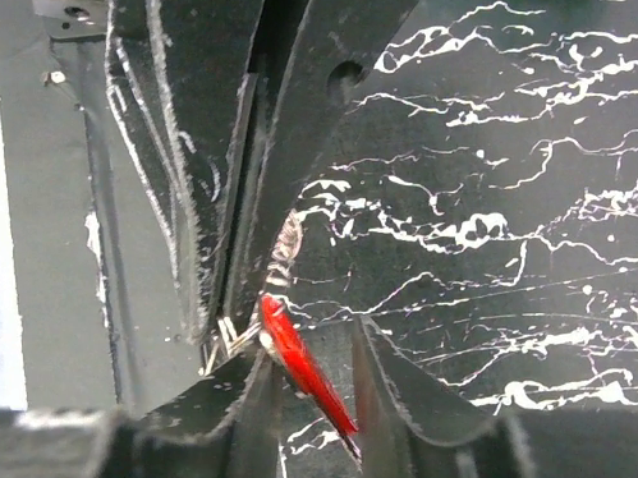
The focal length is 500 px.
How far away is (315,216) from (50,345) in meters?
0.205

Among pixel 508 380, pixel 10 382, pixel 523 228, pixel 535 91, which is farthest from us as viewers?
pixel 535 91

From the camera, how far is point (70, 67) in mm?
381

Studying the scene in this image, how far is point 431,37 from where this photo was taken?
42.2 centimetres

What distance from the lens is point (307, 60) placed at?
0.094 meters

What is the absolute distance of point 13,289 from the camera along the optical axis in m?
0.345

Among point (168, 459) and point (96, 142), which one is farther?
point (96, 142)

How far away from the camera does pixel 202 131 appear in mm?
99

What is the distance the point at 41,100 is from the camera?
1.225 ft

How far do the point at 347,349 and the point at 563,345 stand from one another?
16.7 centimetres

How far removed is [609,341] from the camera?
1.248 ft

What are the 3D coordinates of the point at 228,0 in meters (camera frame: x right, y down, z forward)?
(-0.015, -0.038, 0.082)

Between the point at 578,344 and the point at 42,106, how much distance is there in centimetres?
44.1

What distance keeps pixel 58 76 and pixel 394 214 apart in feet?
0.897

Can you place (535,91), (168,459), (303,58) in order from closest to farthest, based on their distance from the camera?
(168,459)
(303,58)
(535,91)

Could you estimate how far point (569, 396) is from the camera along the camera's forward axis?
14.49 inches

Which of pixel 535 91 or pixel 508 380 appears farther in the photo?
pixel 535 91

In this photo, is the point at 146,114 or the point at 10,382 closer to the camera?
the point at 146,114

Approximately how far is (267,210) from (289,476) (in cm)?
28.2

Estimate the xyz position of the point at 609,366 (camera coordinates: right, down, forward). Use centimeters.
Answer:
(22.3, 9.8, 37.6)

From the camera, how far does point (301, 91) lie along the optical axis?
3.87 inches

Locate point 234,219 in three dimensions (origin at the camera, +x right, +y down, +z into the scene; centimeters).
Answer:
(-2.0, -0.5, 11.7)

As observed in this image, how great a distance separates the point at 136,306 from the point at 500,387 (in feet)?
0.888
